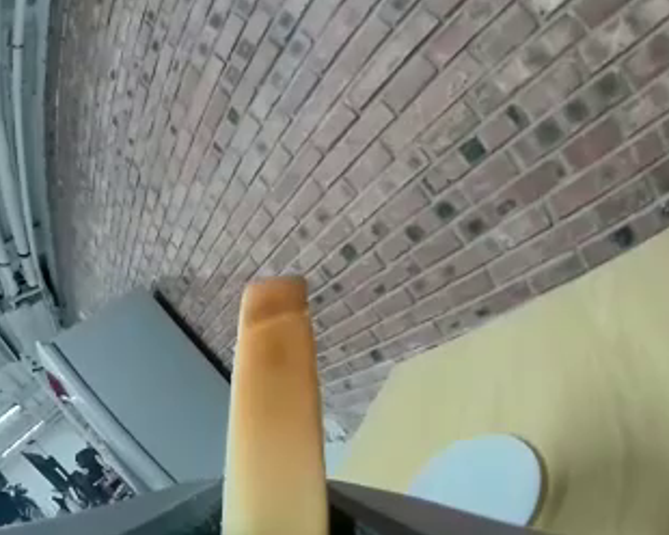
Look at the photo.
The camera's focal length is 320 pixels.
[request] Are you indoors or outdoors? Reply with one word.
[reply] Indoors
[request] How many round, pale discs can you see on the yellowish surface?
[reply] I can see one round, pale disc there.
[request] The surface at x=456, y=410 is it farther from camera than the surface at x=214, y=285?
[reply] no
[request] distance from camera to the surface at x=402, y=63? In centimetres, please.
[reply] 63.4 cm.
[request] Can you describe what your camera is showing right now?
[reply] I see a tilted view of a brick wall, a pale yellow surface and a large grey boxy object, with an orange and cream finger-like piece in front.
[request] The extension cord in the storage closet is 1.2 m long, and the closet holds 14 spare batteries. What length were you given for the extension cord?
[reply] 1.2 m
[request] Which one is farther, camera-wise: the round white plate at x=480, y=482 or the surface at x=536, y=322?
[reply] The surface at x=536, y=322 is more distant.
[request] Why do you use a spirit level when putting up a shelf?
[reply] A spirit level shows whether the shelf is truly horizontal.
